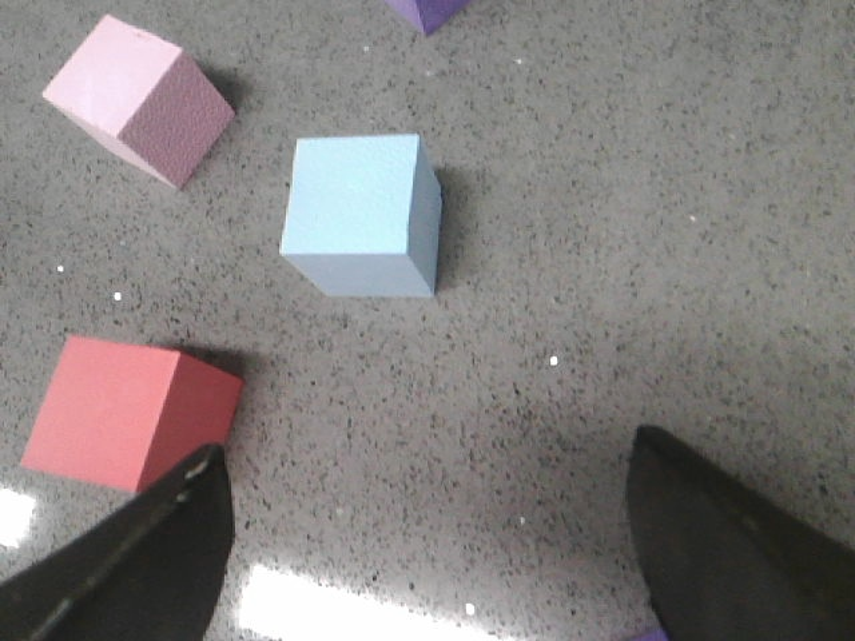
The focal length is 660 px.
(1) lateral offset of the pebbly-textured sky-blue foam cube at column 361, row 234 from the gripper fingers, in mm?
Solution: Best guess: 32mm left.
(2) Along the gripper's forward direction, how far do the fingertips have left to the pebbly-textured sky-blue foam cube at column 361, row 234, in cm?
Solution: That'd be 18.2cm.
